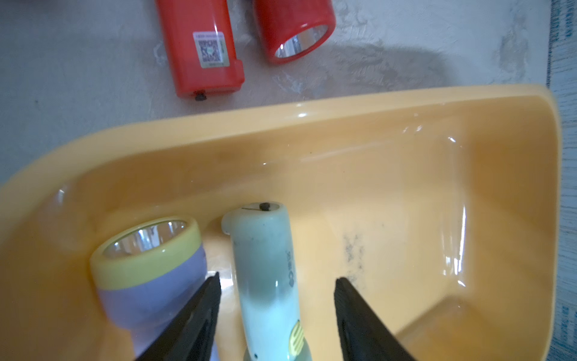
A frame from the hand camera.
how far do the fingers have to go forward to get to the pale green flashlight at (265,266)
In millimeters, please.
12mm

Horizontally speaking, is the lilac flashlight at (150,281) right of the tool tip? Yes or no?
no

Estimate the camera's range to the lilac flashlight at (150,281). In millimeters, please.
86mm

Going by the picture from the wrist, should the gripper shift up or shift down to point at the lilac flashlight at (150,281)?
up

